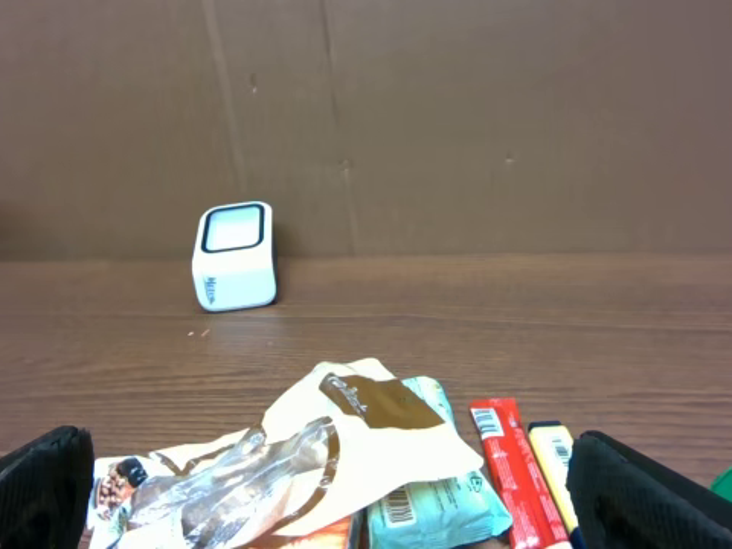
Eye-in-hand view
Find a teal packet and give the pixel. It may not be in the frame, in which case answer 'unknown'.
(433, 508)

